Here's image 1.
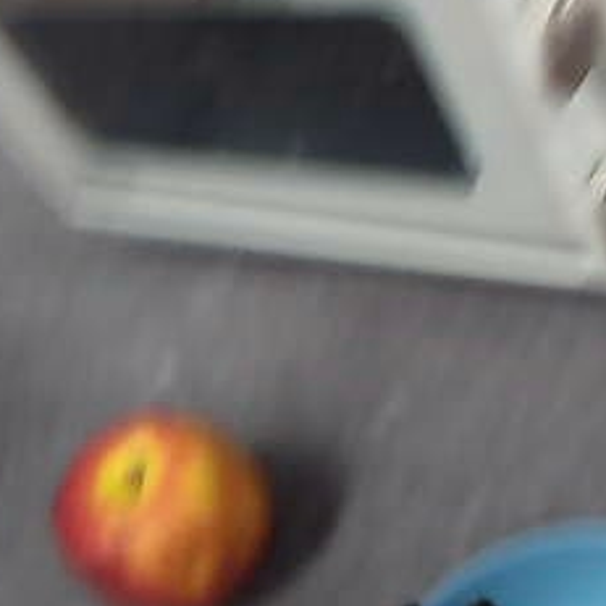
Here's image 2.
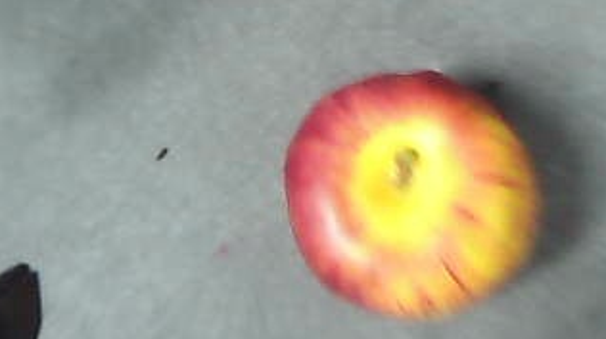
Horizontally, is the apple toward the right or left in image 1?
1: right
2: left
2

